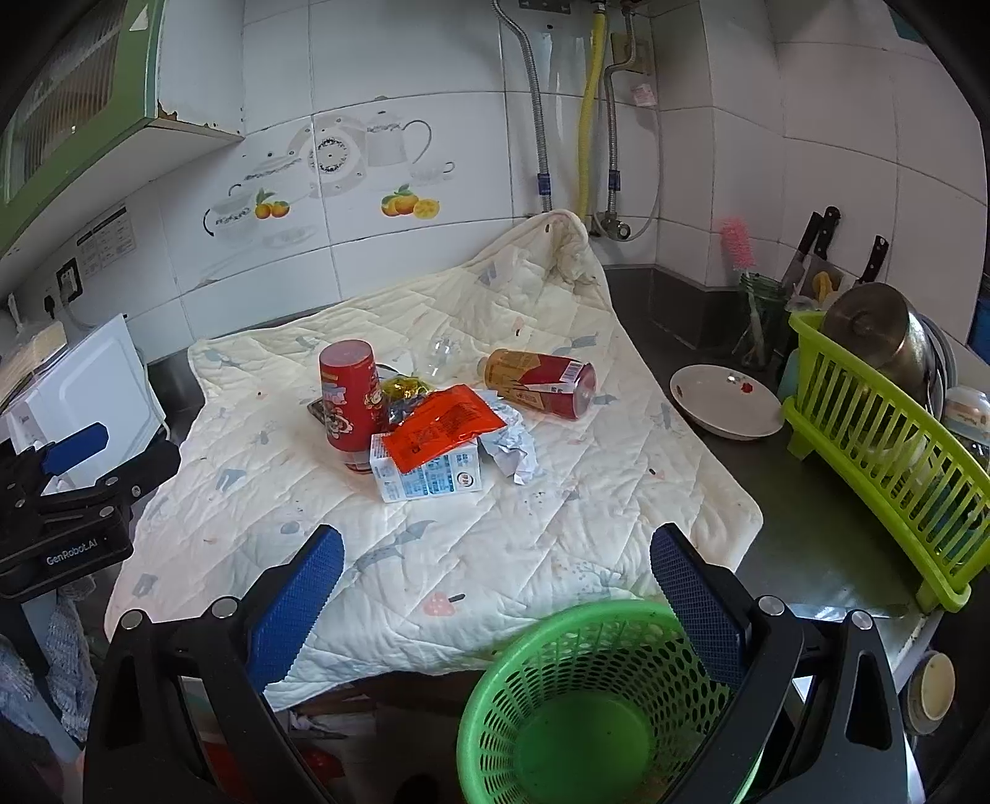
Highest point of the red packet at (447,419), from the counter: 86 mm
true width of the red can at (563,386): 70 mm
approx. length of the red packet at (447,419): 108 mm
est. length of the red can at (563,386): 160 mm
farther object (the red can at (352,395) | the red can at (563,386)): the red can at (563,386)
